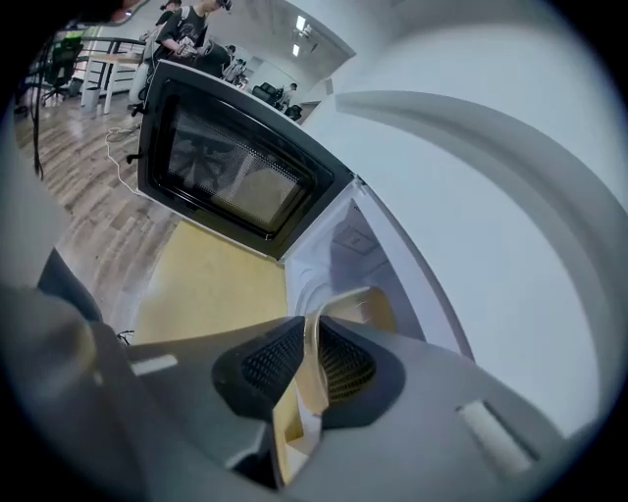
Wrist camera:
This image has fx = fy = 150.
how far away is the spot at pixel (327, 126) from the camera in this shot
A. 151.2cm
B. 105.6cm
A

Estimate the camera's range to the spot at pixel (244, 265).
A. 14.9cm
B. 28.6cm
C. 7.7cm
B

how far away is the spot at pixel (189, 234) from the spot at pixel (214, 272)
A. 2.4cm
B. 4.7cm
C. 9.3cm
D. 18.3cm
C

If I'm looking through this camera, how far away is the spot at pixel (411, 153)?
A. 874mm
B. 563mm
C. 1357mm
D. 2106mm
B

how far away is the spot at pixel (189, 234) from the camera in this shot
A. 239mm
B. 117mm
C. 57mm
A

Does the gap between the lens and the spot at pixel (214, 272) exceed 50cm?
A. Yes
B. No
B

